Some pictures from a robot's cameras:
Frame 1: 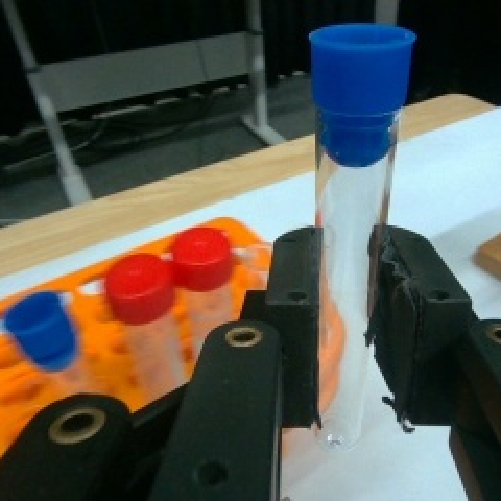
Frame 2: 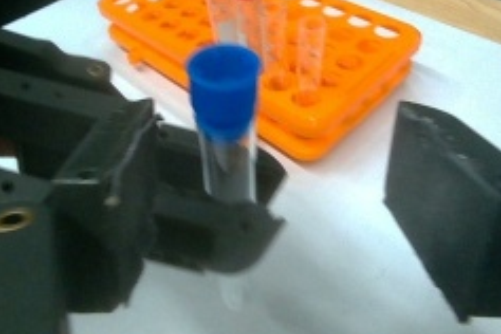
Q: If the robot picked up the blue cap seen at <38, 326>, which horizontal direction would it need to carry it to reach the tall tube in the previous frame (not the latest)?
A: right
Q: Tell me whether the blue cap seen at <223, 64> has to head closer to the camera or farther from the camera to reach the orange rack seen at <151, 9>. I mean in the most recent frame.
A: farther
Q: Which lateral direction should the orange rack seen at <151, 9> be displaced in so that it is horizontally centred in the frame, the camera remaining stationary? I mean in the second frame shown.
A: right
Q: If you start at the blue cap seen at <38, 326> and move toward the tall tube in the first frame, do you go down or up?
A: up
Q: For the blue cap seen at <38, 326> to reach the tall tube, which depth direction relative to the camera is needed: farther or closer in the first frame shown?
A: closer
